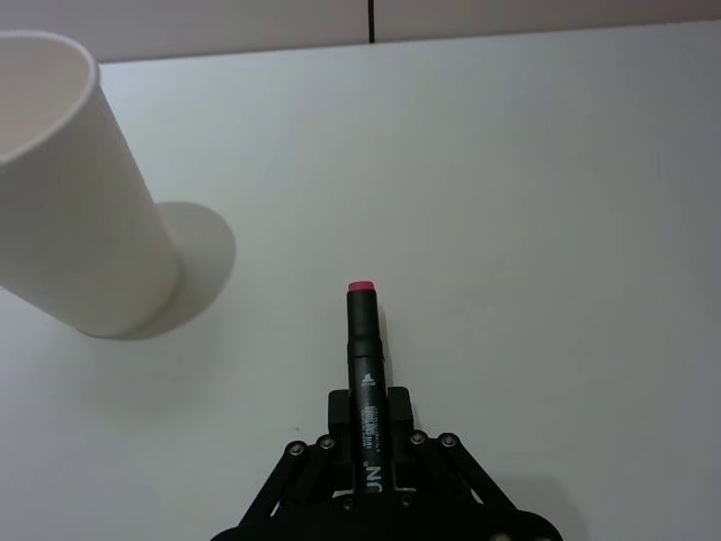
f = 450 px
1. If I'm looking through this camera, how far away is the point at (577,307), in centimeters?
It's about 22.0 centimeters away.
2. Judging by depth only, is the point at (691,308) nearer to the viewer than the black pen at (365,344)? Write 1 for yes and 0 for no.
0
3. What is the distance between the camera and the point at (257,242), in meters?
Roughly 0.242 meters from the viewpoint.
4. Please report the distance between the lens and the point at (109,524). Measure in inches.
Its depth is about 7.2 inches.
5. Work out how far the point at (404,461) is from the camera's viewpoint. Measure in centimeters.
Roughly 14.6 centimeters.
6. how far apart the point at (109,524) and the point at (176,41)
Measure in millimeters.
Looks like 343 millimeters.
